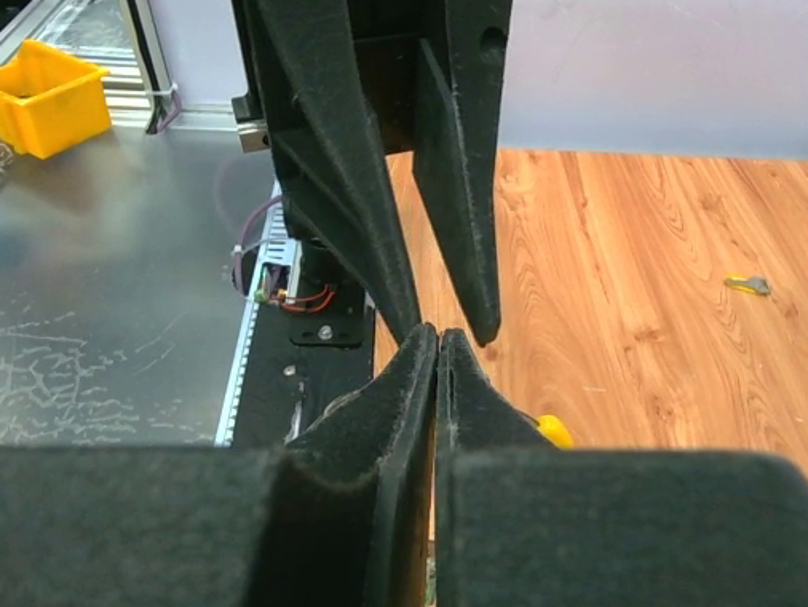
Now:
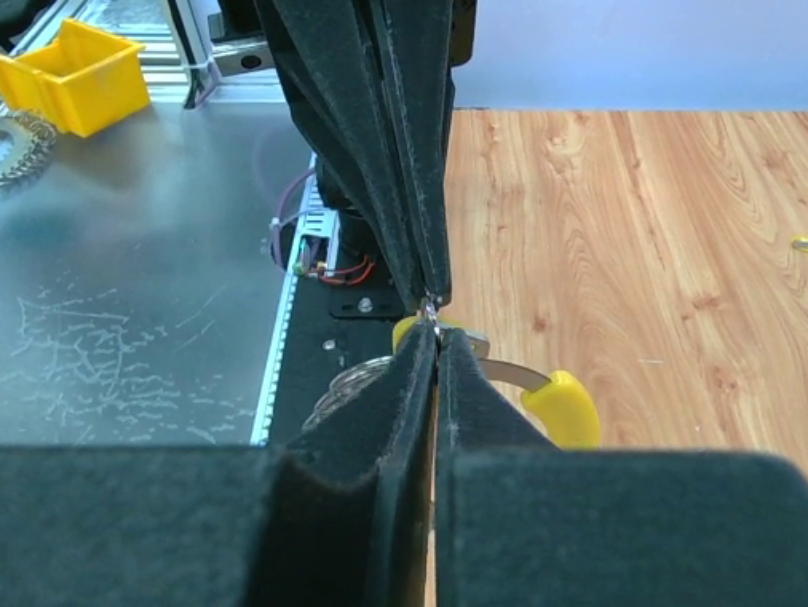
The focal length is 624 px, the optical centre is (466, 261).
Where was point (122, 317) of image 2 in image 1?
[80, 340]
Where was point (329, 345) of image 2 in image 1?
[289, 371]
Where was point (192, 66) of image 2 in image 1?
[155, 92]
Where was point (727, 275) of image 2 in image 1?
[665, 309]
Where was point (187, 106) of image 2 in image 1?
[149, 131]
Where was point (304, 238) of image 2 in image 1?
[265, 266]
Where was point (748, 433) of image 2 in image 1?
hidden
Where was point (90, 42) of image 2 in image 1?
[51, 64]
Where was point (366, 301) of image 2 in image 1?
[326, 328]
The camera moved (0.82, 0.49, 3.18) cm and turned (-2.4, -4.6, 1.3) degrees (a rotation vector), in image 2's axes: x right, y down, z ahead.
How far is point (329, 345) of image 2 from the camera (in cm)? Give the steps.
Same point in image 1: (289, 371)
Lens distortion: small
Corrected for the turn = (289, 371) rotated by (2.4, 4.6, -1.3) degrees = (345, 346)
Shift in x = 345 - 329 = 16 px
Pixels from centre = 345 - 466 = -121 px
Depth = (focal length · move right - pixels from centre · move ahead) / shift = (624 · 0.82 - (-121) · 3.18) / 16 = (511.68 - (-384.78)) / 16 = 896.46 / 16 = 56.0 cm
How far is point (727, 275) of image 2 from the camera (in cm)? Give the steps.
Same point in image 1: (665, 309)
Lens distortion: small
Corrected for the turn = (665, 309) rotated by (2.4, 4.6, -1.3) degrees = (722, 279)
Shift in x = 722 - 727 = -5 px, too small to triangulate
Depth ≈ 63.4 cm
